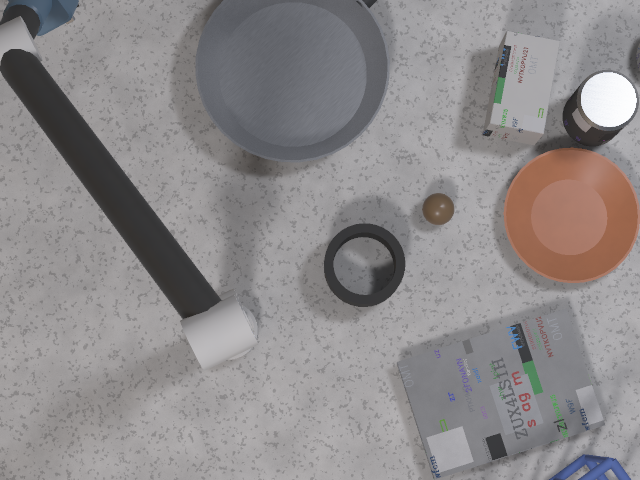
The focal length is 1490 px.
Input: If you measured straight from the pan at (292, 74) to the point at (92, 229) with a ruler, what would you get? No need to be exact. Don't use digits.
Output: thirty-two centimetres
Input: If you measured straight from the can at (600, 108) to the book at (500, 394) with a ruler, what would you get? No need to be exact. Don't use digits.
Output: thirty-six centimetres
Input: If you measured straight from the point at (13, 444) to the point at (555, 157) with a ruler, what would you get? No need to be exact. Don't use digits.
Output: seventy-five centimetres
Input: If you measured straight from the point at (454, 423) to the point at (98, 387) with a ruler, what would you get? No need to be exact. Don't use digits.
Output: forty-four centimetres
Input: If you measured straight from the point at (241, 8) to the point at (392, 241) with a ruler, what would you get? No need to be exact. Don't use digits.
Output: thirty-five centimetres
